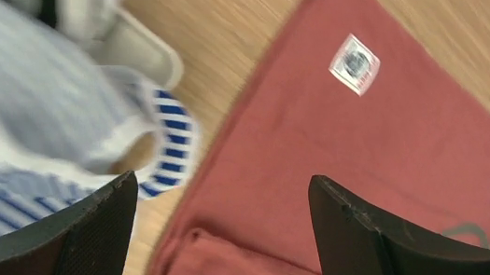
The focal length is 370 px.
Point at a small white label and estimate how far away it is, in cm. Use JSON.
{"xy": [355, 65], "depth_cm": 34.1}
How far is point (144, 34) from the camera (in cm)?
24.7
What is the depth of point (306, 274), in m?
0.359
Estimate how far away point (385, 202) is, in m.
0.374
